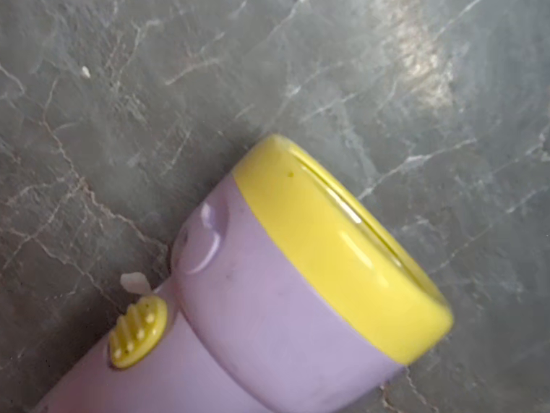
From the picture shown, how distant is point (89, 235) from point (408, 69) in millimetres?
82

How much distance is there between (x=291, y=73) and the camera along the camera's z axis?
115 millimetres

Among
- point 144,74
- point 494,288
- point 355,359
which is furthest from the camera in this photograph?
point 494,288

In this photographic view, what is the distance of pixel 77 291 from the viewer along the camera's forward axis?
0.122 metres

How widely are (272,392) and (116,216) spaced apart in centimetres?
5.5

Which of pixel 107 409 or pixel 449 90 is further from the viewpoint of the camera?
pixel 449 90

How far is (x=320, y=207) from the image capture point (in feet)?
0.275

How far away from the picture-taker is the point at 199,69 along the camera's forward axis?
110 millimetres

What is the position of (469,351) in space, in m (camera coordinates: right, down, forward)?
(0.046, 0.034, 0.147)

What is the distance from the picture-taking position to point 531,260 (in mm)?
141

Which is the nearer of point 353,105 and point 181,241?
point 181,241

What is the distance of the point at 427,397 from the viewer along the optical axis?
0.495 ft

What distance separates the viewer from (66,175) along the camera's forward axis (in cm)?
11.1

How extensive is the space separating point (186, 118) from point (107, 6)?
0.030 meters

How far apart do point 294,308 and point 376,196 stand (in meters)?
0.052

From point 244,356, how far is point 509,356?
0.089 meters

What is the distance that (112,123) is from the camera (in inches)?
4.32

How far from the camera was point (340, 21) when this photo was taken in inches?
4.45

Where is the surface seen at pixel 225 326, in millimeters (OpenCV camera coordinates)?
(-9, 19, 86)

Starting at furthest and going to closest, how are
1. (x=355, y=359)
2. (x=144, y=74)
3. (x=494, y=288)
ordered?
1. (x=494, y=288)
2. (x=144, y=74)
3. (x=355, y=359)

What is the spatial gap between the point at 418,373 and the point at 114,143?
98 millimetres

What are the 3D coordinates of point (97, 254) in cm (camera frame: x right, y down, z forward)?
(-4.5, 1.2, 12.0)

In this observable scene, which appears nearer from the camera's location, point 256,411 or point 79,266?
point 256,411
